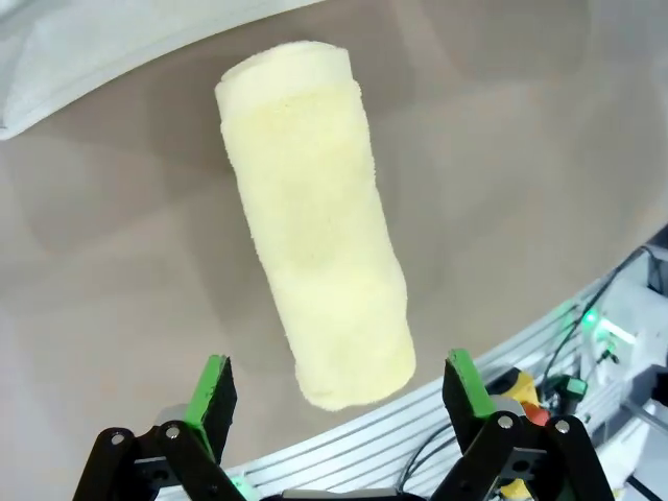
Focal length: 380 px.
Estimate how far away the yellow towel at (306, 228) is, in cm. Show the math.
Actual size ~ 7.1 cm
Opposite edges: (254, 241), (382, 211)
Size in the image = sqrt((382 - 254)**2 + (241 - 211)**2) = 131 px
Distance from the camera = focal length * actual size / size in the image = 380 * 7.1 / 131 = 20.6 cm
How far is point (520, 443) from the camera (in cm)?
8.8
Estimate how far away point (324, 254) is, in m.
0.19
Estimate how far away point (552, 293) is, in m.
0.33
